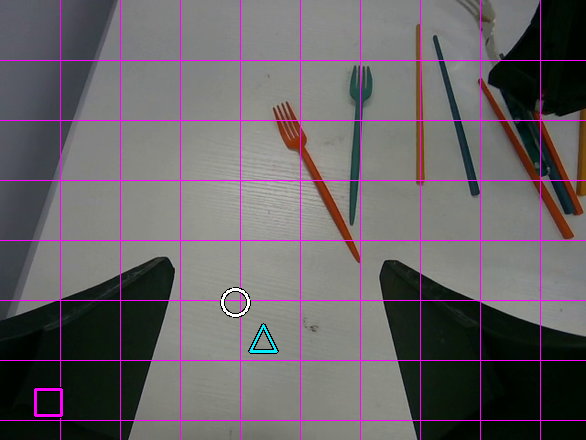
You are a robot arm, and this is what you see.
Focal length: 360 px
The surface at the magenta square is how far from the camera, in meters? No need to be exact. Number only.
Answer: 0.07
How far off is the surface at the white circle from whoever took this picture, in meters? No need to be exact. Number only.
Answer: 0.34
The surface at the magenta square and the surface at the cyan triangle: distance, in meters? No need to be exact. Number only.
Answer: 0.27
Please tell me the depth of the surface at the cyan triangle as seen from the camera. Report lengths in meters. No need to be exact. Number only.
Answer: 0.33
